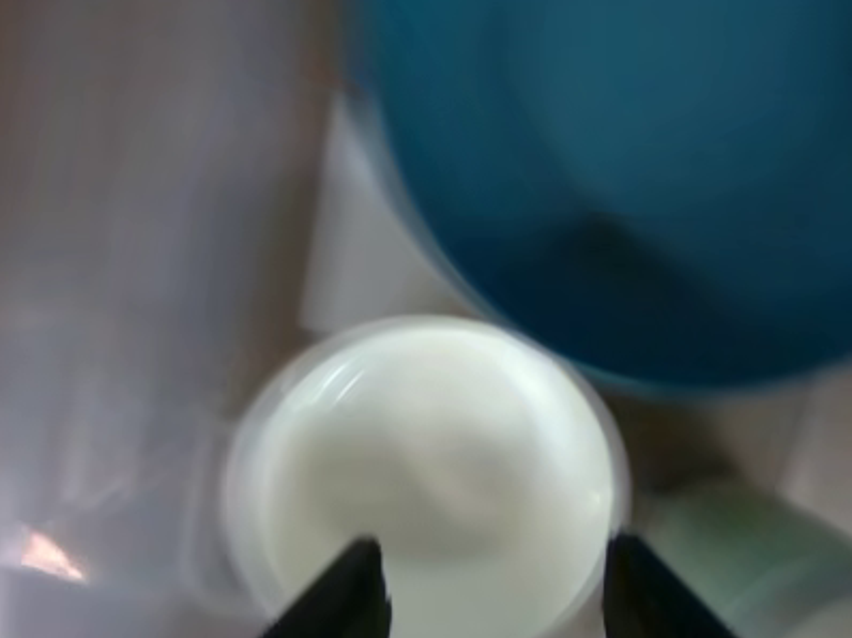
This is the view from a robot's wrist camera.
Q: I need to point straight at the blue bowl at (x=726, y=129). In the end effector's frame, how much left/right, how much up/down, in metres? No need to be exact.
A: right by 0.07m; up by 0.03m
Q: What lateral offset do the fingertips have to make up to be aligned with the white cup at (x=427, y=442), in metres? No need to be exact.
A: left by 0.03m
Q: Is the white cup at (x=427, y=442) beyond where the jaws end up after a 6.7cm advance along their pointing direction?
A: yep
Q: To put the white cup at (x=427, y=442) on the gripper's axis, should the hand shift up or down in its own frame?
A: down
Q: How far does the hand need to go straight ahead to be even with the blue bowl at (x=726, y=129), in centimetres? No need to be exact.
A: 16cm
